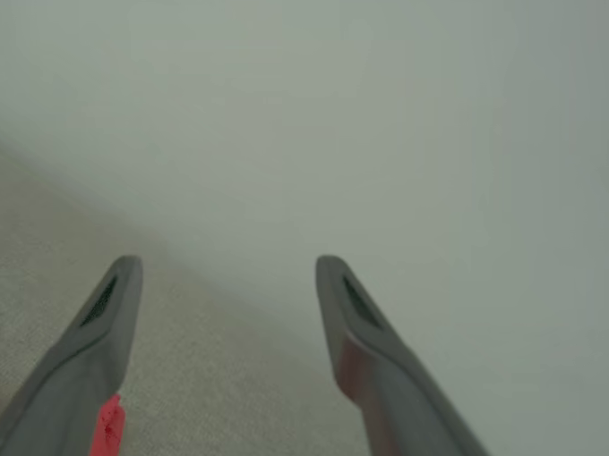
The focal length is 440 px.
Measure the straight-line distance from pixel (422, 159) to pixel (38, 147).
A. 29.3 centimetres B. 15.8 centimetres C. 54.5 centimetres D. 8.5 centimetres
C. 54.5 centimetres

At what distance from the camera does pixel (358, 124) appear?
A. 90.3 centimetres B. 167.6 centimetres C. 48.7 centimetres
C. 48.7 centimetres

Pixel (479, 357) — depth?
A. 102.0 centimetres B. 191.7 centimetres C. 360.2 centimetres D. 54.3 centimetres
D. 54.3 centimetres

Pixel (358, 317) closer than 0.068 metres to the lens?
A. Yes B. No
B. No

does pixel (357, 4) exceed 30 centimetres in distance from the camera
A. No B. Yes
B. Yes

